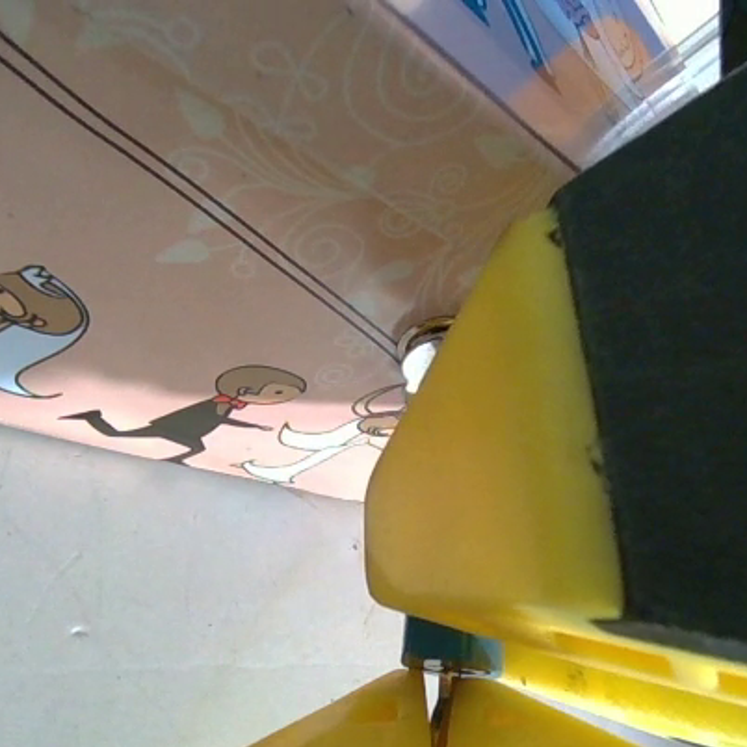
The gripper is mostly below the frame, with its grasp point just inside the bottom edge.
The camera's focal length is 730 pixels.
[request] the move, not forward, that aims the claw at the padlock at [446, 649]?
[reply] Right: 0 millimetres, then up: 13 millimetres.
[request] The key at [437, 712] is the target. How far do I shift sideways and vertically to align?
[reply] Left: 1 millimetre, then up: 10 millimetres.
